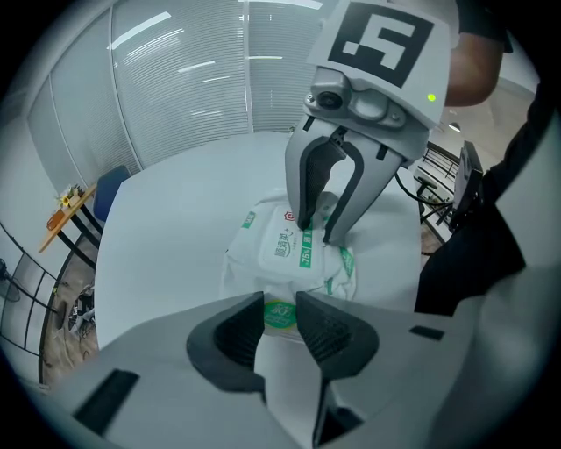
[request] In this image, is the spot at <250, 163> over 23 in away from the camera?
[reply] no
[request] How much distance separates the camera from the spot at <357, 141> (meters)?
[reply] It's 0.09 m away.
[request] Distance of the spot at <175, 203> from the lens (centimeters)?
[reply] 27 cm, roughly.
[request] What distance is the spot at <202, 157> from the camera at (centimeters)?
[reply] Approximately 50 cm.
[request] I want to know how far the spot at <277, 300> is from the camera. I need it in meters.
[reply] About 0.11 m.
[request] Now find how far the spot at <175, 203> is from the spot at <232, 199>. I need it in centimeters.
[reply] Roughly 15 cm in a straight line.
